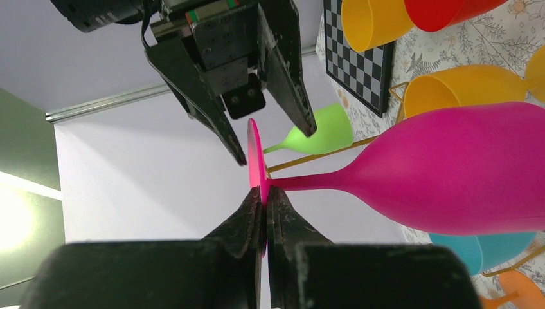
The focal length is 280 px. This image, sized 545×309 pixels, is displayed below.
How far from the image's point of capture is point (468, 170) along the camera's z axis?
13.3cm

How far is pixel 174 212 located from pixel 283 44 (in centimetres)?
76.0

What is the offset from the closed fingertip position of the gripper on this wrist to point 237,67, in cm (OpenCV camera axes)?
(-2.6, -8.8, 6.5)

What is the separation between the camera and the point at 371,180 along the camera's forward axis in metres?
0.151

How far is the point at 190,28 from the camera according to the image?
0.157 m

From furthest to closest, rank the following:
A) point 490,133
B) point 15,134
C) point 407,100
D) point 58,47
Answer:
1. point 15,134
2. point 58,47
3. point 407,100
4. point 490,133

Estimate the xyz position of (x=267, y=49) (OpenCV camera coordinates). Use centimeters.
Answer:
(-0.4, -6.5, 16.6)

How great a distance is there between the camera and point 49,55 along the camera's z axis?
72.3cm

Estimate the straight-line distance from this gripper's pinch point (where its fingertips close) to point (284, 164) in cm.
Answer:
37.3

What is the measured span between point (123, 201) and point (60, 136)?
1.068 ft

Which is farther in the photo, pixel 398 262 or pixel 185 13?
pixel 185 13

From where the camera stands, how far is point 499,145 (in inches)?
5.34

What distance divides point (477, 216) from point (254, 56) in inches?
6.82

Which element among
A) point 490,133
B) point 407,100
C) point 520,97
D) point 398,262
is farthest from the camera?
point 407,100

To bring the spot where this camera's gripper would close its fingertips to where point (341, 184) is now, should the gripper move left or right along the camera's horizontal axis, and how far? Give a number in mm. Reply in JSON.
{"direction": "right", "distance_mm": 41}

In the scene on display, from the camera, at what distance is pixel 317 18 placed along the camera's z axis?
34.87 inches

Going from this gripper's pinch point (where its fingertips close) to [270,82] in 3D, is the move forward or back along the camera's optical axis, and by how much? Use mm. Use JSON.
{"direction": "forward", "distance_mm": 36}

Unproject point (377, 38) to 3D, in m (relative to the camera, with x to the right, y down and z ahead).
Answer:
(0.134, -0.154, 0.355)

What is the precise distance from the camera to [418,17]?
0.875ft

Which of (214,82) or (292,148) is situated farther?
(292,148)

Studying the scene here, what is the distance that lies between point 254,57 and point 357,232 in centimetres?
69.2

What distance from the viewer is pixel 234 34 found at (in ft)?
0.573

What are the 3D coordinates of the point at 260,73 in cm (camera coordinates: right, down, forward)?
(-1.0, -6.2, 20.5)

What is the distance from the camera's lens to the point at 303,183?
15.3 cm

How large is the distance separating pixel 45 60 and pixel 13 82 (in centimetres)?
13.0

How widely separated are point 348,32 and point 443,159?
33.0 cm

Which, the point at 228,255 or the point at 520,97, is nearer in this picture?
the point at 228,255
